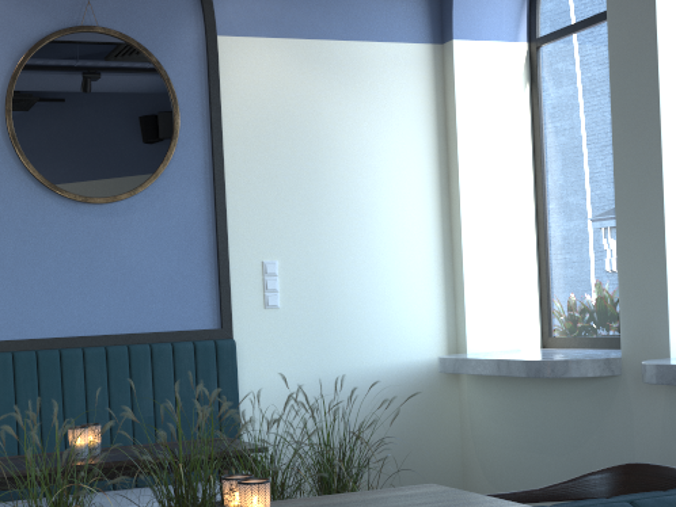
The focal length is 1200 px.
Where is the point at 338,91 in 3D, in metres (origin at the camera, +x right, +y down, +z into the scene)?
(0.00, -0.84, 6.41)

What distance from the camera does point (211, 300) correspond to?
603 cm

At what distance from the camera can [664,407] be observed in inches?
200

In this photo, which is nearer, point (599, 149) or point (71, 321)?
point (71, 321)

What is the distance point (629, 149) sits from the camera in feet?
17.3

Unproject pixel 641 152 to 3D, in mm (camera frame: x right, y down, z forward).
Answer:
(1271, -419, 5206)

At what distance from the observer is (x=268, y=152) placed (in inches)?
245

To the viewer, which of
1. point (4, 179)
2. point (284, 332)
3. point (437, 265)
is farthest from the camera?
point (437, 265)

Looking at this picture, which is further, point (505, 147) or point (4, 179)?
point (505, 147)

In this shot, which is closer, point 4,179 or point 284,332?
point 4,179

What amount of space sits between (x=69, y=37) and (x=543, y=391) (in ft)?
9.35

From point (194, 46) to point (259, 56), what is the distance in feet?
1.15

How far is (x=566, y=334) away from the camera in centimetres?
654

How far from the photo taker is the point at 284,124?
6.26m

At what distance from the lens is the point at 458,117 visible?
657 cm

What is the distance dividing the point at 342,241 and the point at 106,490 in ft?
5.86

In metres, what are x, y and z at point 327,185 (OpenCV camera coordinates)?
(-0.06, -0.35, 6.34)

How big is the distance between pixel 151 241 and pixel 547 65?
2.37 meters

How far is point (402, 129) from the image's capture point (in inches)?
258

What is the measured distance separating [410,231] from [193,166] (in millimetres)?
1258

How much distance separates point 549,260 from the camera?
21.9 feet

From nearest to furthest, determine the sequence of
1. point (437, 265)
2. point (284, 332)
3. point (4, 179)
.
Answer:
point (4, 179), point (284, 332), point (437, 265)

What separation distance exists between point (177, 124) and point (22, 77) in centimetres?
78
